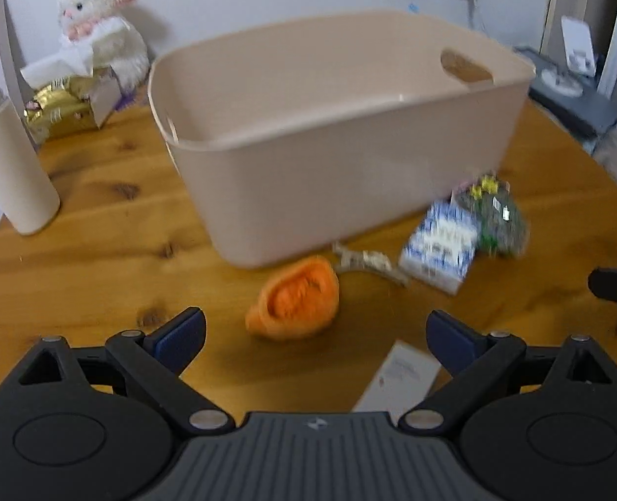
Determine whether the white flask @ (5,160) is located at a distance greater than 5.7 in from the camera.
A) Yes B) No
A) Yes
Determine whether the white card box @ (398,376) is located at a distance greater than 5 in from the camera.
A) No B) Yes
B) Yes
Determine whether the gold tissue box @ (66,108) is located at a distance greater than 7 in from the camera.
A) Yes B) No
A) Yes
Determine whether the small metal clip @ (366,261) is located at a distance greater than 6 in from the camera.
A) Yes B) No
A) Yes
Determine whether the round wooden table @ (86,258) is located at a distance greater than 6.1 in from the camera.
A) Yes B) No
A) Yes
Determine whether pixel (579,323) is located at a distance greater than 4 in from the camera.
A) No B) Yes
B) Yes
